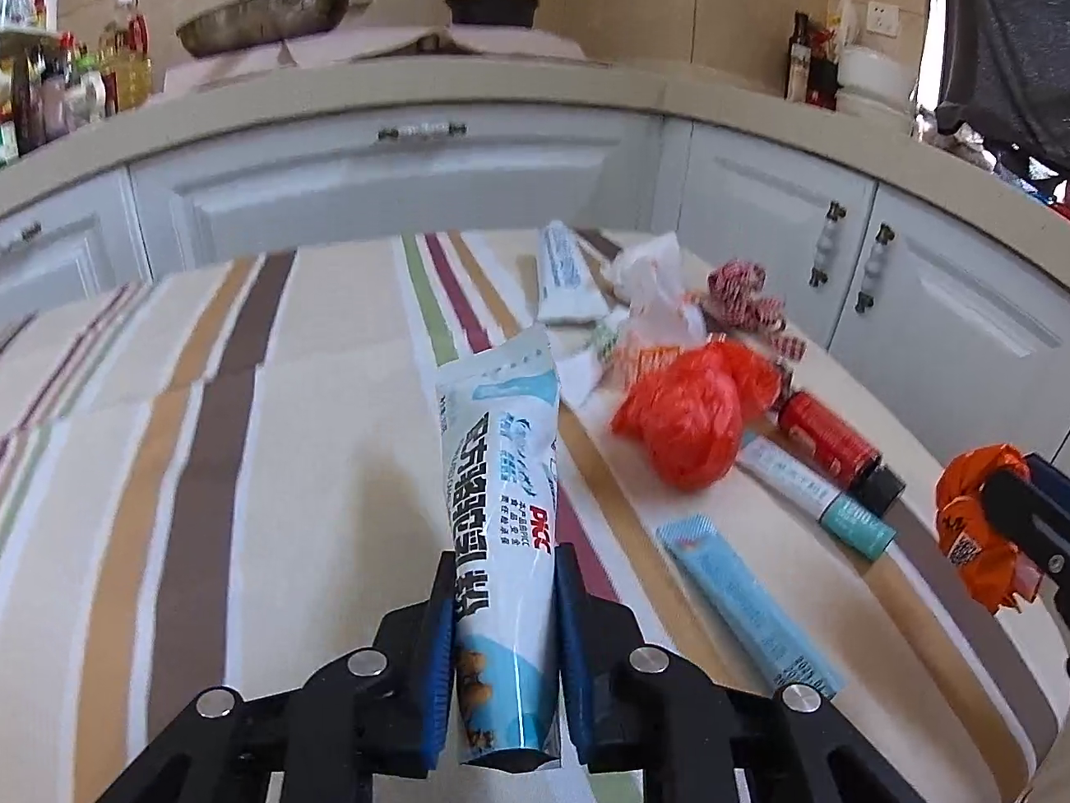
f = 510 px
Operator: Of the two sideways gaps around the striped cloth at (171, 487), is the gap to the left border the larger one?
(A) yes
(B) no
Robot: B
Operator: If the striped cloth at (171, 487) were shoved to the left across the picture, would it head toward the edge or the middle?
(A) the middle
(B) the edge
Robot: B
